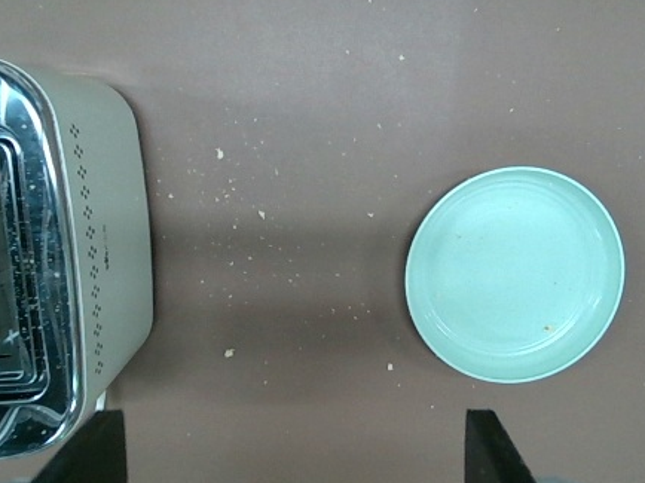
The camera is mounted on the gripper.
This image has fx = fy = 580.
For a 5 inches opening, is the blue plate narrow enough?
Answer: no
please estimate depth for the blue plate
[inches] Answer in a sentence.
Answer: The blue plate is at a depth of 20.9 inches.
